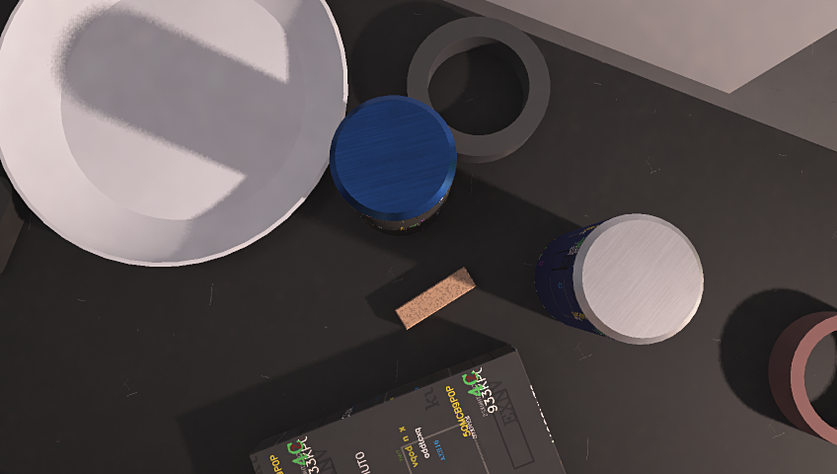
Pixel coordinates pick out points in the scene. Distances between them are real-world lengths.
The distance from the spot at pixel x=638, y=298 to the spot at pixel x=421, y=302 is 155 millimetres.
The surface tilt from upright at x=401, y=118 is 90°.
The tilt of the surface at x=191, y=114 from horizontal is 0°.
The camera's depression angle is 85°.
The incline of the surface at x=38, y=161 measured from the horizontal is 34°.
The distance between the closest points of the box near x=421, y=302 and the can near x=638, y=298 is 45 millimetres.
